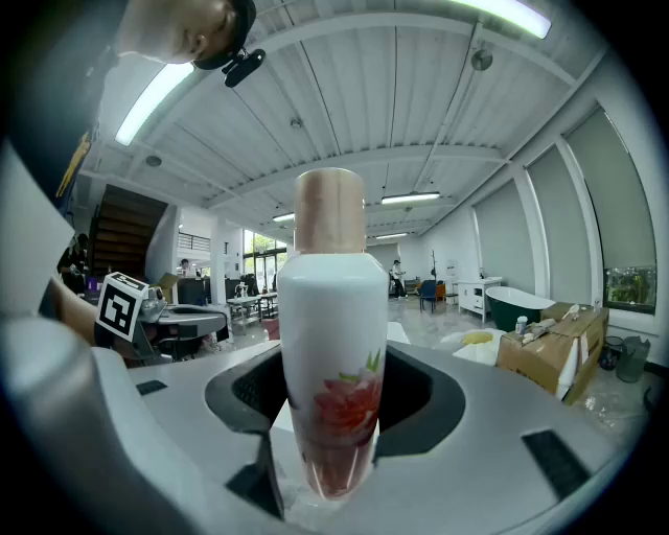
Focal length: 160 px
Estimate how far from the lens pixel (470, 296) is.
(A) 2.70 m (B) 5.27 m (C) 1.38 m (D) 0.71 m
A
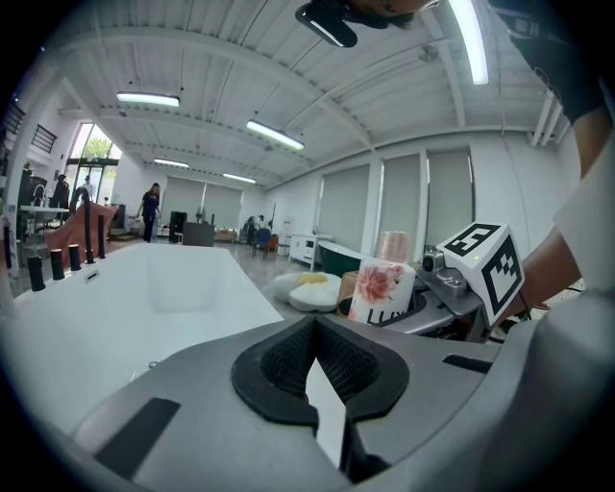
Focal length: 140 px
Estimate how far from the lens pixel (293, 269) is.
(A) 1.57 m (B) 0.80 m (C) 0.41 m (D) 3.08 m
D
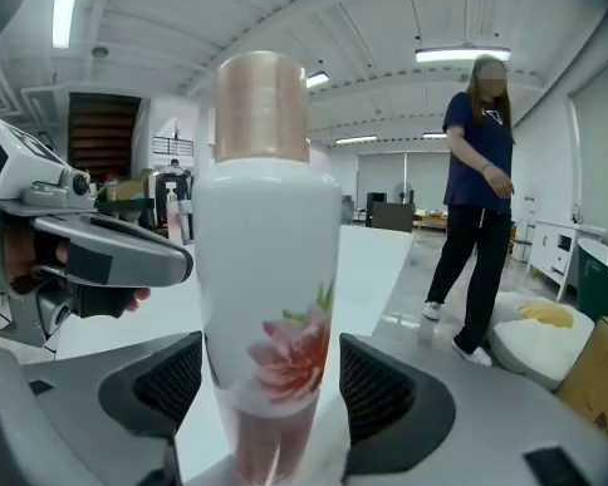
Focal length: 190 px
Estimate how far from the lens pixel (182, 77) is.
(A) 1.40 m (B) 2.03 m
B
